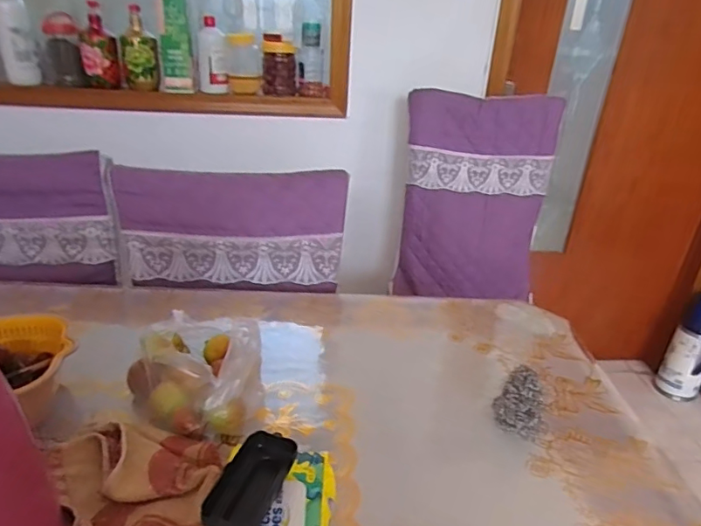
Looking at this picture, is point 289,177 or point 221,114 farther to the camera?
point 221,114

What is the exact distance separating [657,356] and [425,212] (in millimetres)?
1162

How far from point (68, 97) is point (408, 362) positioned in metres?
1.196

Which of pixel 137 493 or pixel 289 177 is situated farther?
pixel 289 177

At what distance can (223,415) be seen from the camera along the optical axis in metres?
0.561

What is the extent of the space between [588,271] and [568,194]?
28.2 centimetres

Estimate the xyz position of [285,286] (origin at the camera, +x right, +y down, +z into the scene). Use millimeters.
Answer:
(-130, 51, 1036)

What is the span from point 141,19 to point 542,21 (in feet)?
3.407

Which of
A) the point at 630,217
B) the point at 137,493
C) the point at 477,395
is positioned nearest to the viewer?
the point at 137,493

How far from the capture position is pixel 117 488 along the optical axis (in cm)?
48.0

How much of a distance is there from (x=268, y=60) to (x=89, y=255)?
2.330 feet

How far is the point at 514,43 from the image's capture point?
56.94 inches

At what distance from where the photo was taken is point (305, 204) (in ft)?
3.264

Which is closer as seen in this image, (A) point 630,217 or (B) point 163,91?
(B) point 163,91

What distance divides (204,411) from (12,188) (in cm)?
76.4

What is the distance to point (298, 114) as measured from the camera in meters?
1.480

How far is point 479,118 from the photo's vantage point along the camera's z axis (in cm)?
133.8

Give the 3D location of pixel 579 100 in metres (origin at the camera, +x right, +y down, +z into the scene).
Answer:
(0.675, -0.470, 1.600)

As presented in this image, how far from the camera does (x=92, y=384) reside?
0.704 meters

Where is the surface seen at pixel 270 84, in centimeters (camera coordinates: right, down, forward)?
(-21.4, -46.4, 142.1)

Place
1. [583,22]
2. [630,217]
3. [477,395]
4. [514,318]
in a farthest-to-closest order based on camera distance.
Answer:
[630,217], [583,22], [514,318], [477,395]

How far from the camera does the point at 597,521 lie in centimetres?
50.2

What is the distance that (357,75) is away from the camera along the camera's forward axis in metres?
1.430
